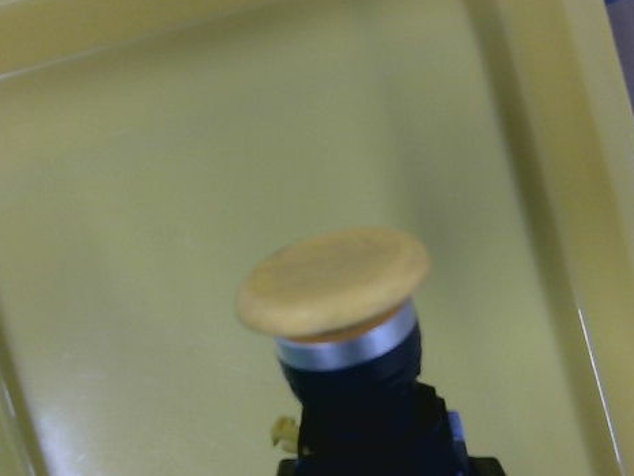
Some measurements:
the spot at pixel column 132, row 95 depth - 23.7 centimetres
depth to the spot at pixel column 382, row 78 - 23.8 centimetres
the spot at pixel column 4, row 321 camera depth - 23.7 centimetres
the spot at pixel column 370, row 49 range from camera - 23.8 centimetres
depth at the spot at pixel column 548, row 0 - 21.4 centimetres
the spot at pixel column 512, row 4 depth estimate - 23.3 centimetres
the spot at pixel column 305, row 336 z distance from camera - 12.9 centimetres
